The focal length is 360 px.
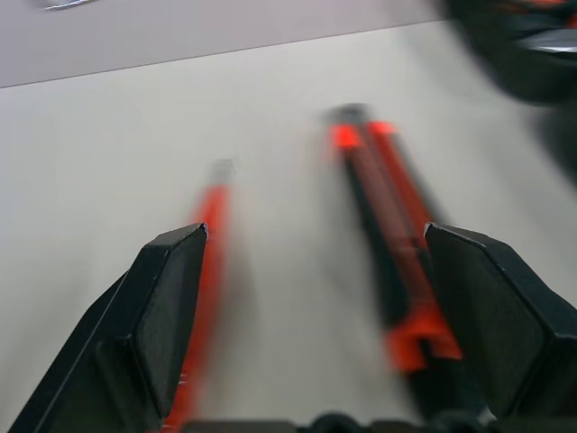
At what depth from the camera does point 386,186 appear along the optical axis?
0.507 ft

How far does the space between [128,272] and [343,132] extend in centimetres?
13.7

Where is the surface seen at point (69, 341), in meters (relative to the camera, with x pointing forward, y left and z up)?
(0.059, 0.037, -0.021)

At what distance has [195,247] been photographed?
9.2cm

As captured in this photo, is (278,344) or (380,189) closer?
(278,344)

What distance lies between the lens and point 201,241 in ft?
0.325

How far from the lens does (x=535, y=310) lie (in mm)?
61

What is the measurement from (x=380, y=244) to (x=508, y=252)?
0.066 m

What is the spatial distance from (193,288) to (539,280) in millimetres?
75

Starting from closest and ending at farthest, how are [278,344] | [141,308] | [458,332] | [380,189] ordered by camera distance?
[141,308] < [458,332] < [278,344] < [380,189]

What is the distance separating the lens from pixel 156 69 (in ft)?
0.701

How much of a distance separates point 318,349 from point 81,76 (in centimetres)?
20.3

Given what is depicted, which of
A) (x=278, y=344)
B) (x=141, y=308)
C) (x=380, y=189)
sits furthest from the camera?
(x=380, y=189)

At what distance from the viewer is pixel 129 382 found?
6.1 cm

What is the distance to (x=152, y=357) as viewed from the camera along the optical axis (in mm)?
64

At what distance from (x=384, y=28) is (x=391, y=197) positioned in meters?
0.164

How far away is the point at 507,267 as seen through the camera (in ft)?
0.230

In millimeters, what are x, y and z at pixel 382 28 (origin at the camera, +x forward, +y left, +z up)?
(251, -67, 135)

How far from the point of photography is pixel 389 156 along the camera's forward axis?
0.167 m

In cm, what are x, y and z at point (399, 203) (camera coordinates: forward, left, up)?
(14.8, -4.6, 0.6)

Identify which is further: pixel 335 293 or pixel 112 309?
pixel 335 293

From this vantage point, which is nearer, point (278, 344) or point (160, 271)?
point (160, 271)
